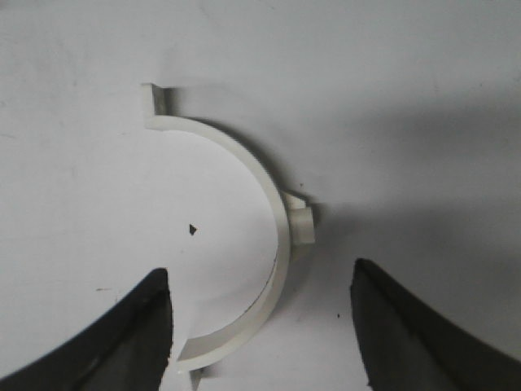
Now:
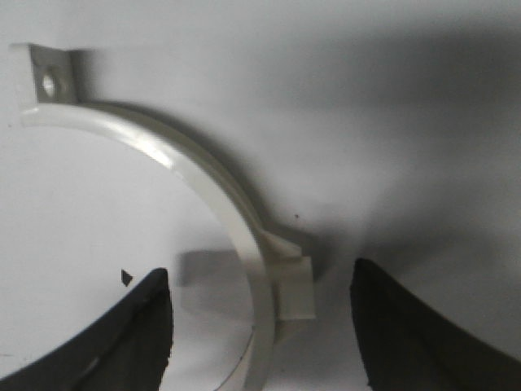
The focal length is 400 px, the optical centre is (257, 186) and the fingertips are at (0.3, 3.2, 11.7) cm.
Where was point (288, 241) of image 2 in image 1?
[297, 198]
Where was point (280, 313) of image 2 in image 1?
[293, 240]
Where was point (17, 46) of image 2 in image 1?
[144, 84]
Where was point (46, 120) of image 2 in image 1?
[159, 125]
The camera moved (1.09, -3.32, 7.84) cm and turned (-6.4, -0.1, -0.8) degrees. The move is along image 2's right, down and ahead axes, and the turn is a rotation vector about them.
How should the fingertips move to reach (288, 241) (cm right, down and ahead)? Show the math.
Same point in image 1: (297, 198)
Lens distortion: small
Corrected for the turn = (297, 198) rotated by (6.4, 0.1, 0.8) degrees = (298, 154)
Shift in y = 154 − 241 = -87 px
Pixels from centre = 154 − 186 = -32 px
Depth = (focal length × move down − pixels from centre × move ahead) / shift = (400 × (-3.32) − (-32) × 7.84) / (-87) = (-1328 − (-250.88)) / (-87) = -1077.12 / (-87) = 12.4 cm
Right of the camera = (x − centre x) × depth / focal length = (288 − 257) × 12.4 / 400 = 1.0 cm
Down from the camera = (y − centre y) × depth / focal length = (241 − 186) × 12.4 / 400 = 1.7 cm
From the fingertips = (right, down, depth) − fingertips = (1.0, 1.7, 12.4) − (0.3, 3.2, 11.7) = (0.7, -1.5, 0.7) cm
Between the fingers? maybe
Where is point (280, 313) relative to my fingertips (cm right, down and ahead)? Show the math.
Same point in image 1: (293, 240)
Lens distortion: small
Corrected for the turn = (293, 240) rotated by (6.4, 0.1, 0.8) degrees = (293, 195)
Shift in y = 195 − 313 = -118 px
Pixels from centre = 195 − 186 = 9 px
Depth = (focal length × move down − pixels from centre × move ahead) / shift = (400 × (-3.32) − 9 × 7.84) / (-118) = (-1328 − 70.56) / (-118) = -1398.56 / (-118) = 11.9 cm
Right of the camera = (x − centre x) × depth / focal length = (280 − 257) × 11.9 / 400 = 0.7 cm
Down from the camera = (y − centre y) × depth / focal length = (313 − 186) × 11.9 / 400 = 3.8 cm
From the fingertips = (right, down, depth) − fingertips = (0.7, 3.8, 11.9) − (0.3, 3.2, 11.7) = (0.4, 0.6, 0.2) cm
Between the fingers? yes
